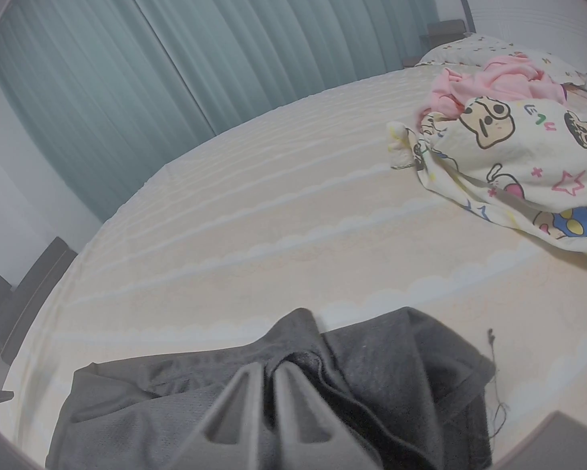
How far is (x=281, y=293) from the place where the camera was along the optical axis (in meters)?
0.146

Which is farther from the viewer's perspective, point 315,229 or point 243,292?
point 315,229

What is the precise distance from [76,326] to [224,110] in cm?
139.3

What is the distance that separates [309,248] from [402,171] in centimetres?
13.5

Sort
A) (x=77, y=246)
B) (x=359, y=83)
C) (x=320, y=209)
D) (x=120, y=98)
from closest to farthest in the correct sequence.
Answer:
1. (x=320, y=209)
2. (x=359, y=83)
3. (x=120, y=98)
4. (x=77, y=246)

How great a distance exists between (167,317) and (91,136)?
77.06 inches

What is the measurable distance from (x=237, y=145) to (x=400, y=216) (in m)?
0.547

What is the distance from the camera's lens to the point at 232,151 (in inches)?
21.51

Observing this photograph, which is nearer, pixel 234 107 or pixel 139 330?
pixel 139 330

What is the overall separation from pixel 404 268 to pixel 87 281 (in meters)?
0.552

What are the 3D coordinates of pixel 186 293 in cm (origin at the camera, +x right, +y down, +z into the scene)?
(-10.3, 5.5, 17.8)

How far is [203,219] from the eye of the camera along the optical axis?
0.283m

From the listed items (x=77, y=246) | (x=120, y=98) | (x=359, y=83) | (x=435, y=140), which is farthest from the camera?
(x=77, y=246)

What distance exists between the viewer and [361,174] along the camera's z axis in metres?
0.228

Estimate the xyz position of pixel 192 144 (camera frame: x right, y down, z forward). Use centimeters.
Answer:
(-69.2, -66.2, 131.5)

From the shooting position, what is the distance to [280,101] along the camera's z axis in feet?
3.946

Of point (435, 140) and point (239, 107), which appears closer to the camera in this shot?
point (435, 140)

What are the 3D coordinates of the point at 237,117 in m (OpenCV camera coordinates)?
(-0.348, -0.778, 1.245)

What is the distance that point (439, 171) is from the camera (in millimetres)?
164

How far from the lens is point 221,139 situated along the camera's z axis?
0.837 meters

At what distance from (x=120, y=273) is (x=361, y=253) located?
13.88 inches

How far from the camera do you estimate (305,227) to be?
192mm

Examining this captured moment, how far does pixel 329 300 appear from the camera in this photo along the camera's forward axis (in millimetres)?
129
